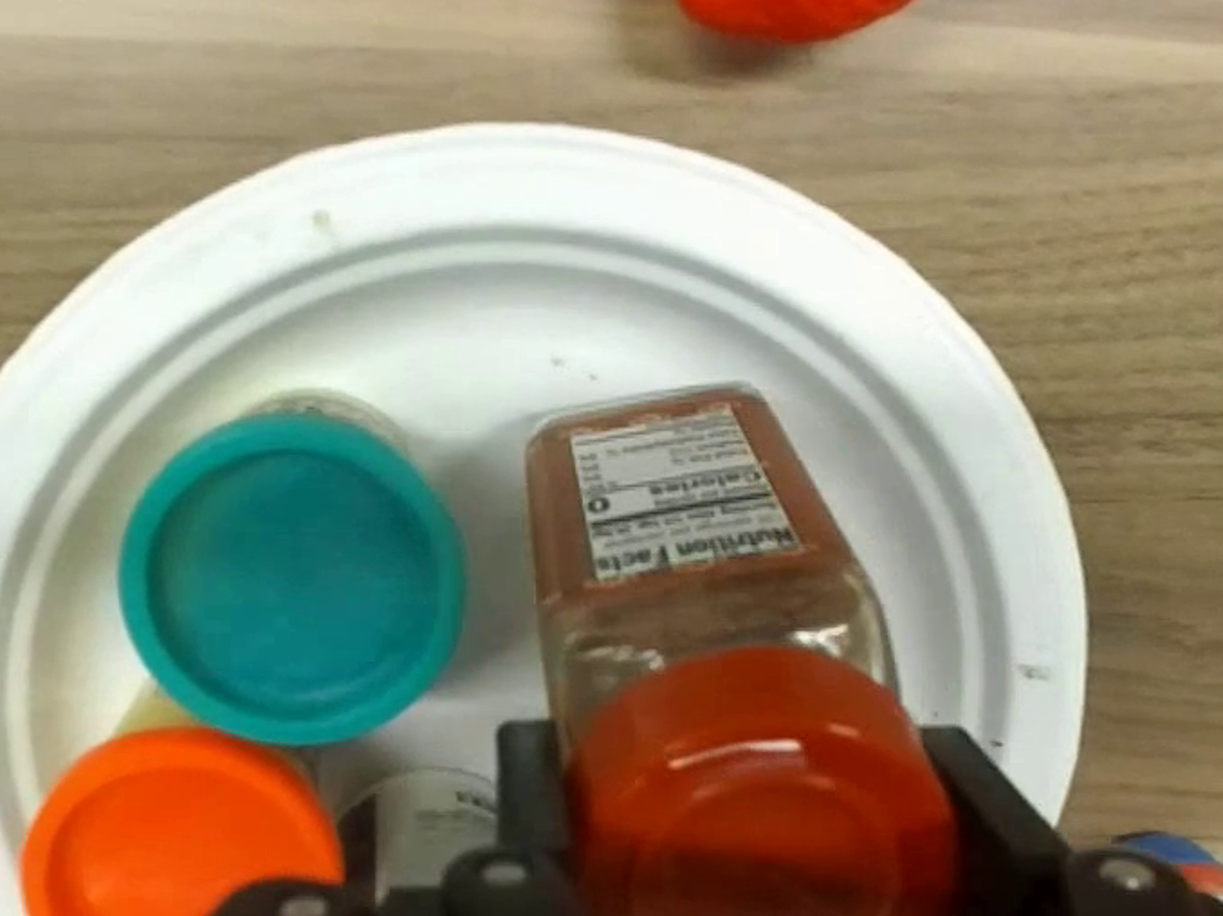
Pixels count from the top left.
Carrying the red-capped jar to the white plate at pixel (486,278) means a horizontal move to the left in the frame.
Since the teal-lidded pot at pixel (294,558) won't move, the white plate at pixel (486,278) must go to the left in the image to meet it.
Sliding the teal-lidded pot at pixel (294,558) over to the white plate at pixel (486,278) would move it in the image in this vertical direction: up.
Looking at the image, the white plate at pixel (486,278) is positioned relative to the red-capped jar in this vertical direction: up.
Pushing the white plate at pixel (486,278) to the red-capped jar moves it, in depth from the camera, closer
